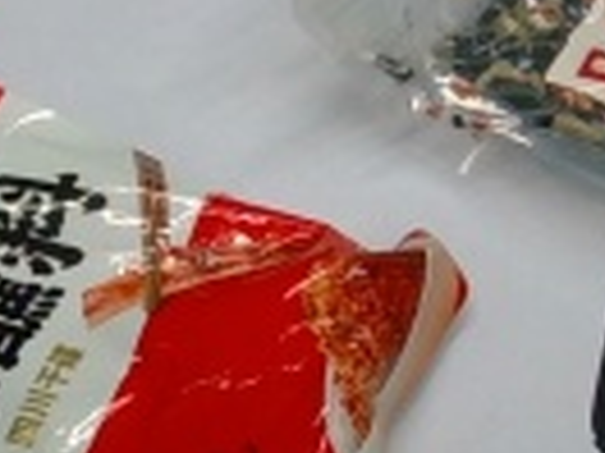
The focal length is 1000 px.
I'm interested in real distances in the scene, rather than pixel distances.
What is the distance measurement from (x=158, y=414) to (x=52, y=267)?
1.86 inches

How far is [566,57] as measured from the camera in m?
0.283

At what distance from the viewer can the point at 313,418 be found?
0.178m

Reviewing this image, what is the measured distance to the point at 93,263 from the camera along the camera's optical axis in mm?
211

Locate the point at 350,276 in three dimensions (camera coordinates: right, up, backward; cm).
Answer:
(0.9, -1.1, -20.6)

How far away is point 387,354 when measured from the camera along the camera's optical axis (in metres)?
0.195

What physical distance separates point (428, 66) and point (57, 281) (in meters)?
0.117

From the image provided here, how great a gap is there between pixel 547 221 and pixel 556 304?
26 millimetres

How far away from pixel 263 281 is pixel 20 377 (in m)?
0.053

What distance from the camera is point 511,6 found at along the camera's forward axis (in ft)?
0.973

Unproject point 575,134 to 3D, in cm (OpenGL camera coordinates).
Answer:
(6.6, 2.2, -26.1)

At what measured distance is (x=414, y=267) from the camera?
0.706ft

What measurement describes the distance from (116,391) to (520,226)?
11.6cm

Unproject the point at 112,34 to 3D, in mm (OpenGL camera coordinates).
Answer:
(-54, 53, -279)

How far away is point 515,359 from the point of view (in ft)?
0.741

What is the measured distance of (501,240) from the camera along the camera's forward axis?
25.1cm

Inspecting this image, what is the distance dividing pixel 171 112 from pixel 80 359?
0.297 ft

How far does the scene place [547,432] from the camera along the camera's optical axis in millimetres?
214
